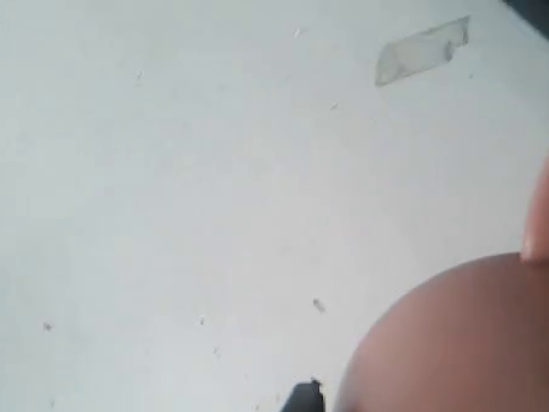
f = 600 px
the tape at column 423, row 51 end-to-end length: 0.048m
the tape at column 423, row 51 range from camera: 0.303m
